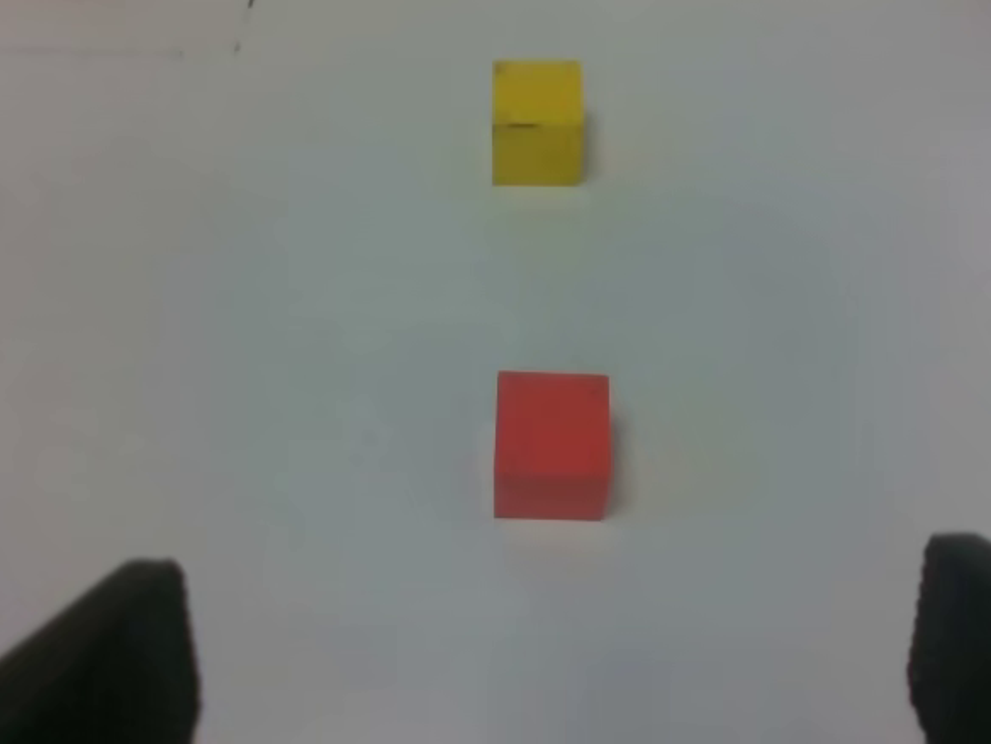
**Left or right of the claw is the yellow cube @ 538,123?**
right

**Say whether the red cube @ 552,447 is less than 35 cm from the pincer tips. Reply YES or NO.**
YES

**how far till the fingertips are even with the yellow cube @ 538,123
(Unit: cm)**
35 cm

